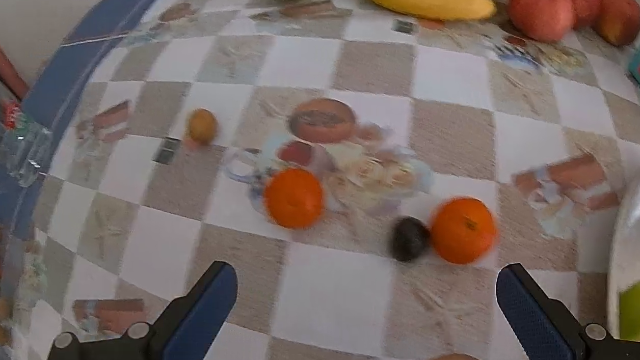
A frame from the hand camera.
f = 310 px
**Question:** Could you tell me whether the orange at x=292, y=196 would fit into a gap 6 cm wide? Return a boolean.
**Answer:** True

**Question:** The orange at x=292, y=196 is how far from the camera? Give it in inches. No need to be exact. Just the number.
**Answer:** 7

